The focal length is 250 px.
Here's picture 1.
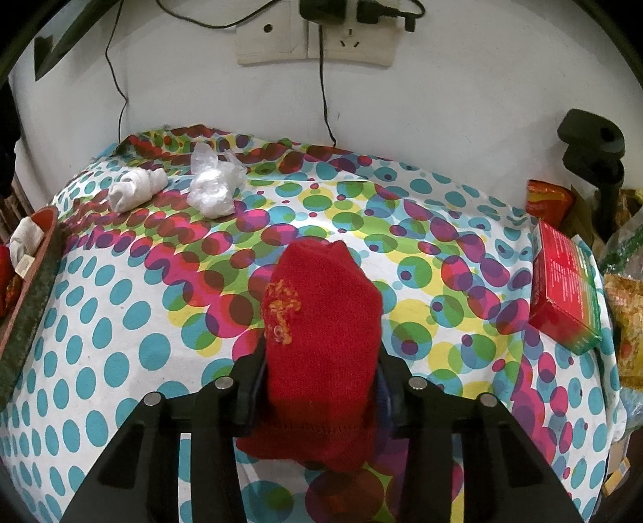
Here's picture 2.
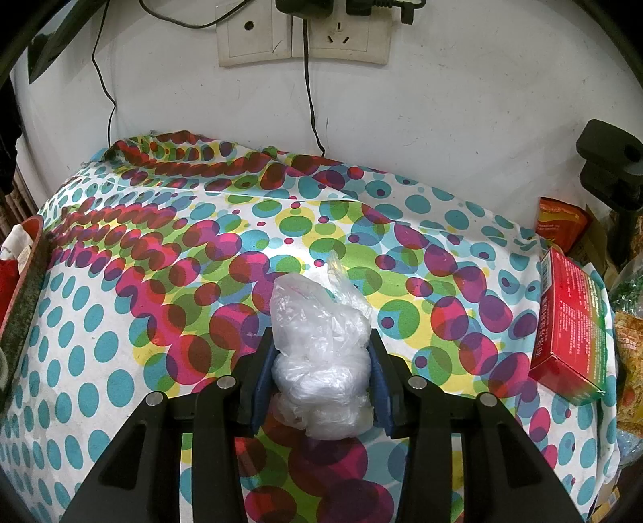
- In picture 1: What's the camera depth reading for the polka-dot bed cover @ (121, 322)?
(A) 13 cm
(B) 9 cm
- A
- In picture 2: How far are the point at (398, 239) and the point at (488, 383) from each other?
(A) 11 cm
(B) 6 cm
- A
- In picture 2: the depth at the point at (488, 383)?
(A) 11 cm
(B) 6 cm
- A
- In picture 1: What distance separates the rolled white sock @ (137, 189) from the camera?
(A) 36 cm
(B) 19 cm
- B
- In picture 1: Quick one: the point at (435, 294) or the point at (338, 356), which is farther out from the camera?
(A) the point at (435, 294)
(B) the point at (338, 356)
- A
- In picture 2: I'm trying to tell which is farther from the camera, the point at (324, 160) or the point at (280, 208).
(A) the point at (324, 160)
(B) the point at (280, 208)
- A
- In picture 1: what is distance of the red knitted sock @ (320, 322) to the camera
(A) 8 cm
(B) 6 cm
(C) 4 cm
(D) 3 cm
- A
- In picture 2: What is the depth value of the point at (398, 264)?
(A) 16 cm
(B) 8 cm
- A
